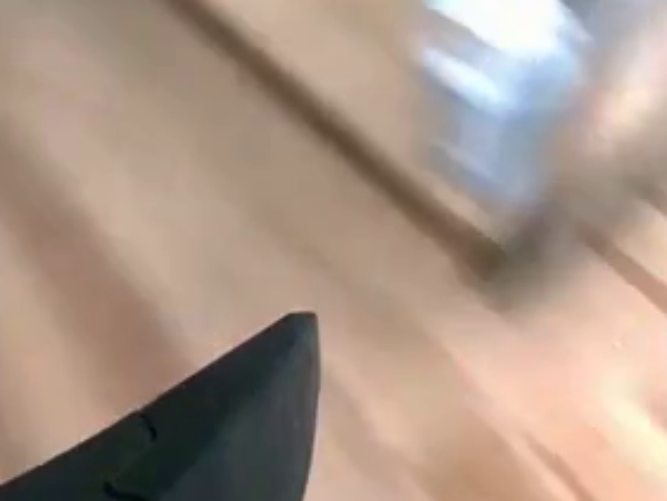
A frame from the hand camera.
* **nearer of the spot at <129, 241> and the blurred shelf bottles near <518, 32>:** the blurred shelf bottles near <518, 32>
* **the blurred shelf bottles near <518, 32> ↔ the spot at <100, 176> distance:** 24.1 centimetres
* **depth reading for the spot at <100, 176>:** 41.6 centimetres
* **measured depth of the spot at <167, 293>:** 36.8 centimetres
* **range the spot at <198, 112> to the spot at <129, 241>:** 9.0 centimetres
* **the spot at <570, 300> camera depth:** 34.4 centimetres
* **the spot at <198, 112> range from camera:** 43.8 centimetres
